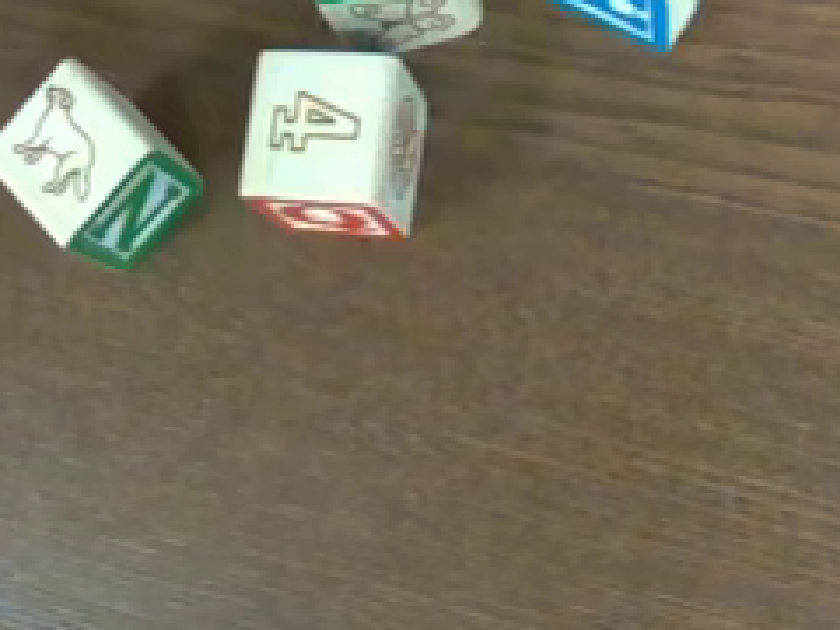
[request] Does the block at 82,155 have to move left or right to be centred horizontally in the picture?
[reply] right
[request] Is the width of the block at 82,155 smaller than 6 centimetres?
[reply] yes
